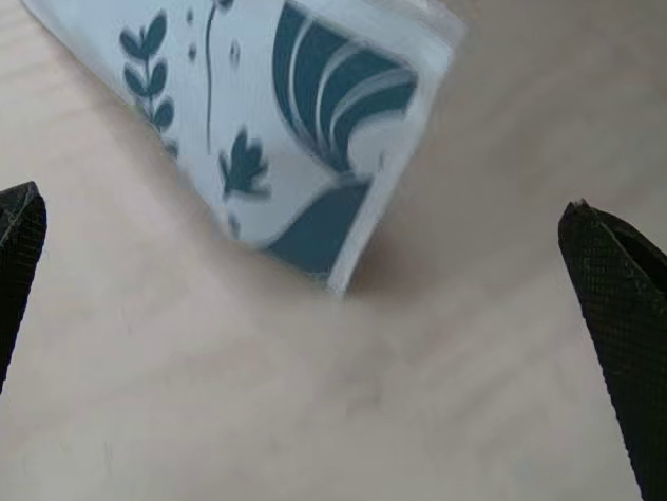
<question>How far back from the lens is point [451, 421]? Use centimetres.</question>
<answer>Its depth is about 18.5 cm.</answer>
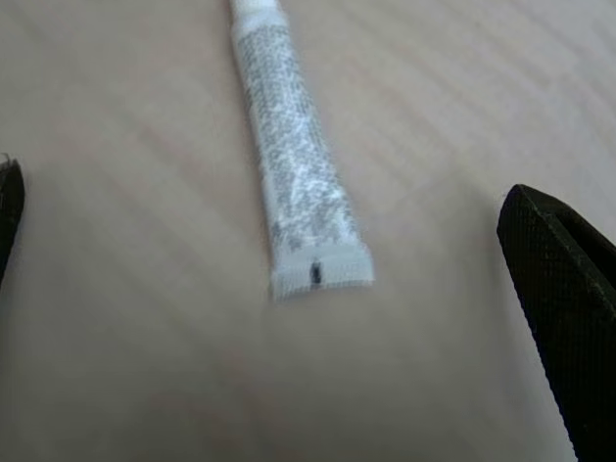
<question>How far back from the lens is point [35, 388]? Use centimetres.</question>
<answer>Its depth is about 11.2 cm.</answer>
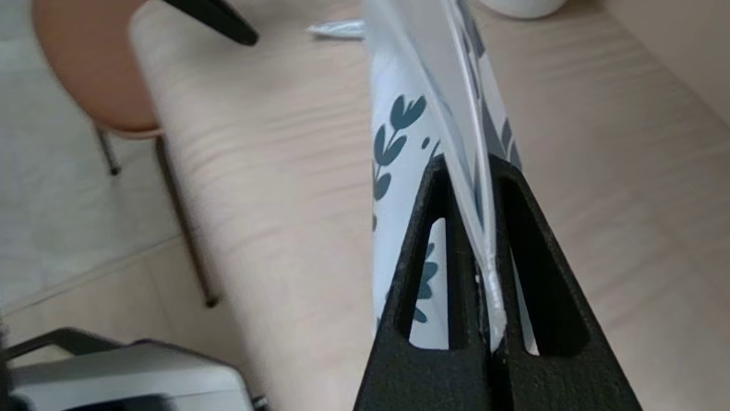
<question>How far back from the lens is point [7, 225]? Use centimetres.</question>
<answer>Its depth is about 134.7 cm.</answer>
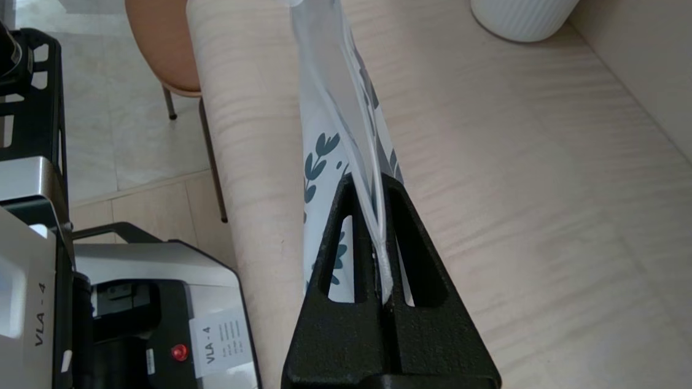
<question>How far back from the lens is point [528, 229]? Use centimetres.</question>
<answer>Its depth is about 28.2 cm.</answer>
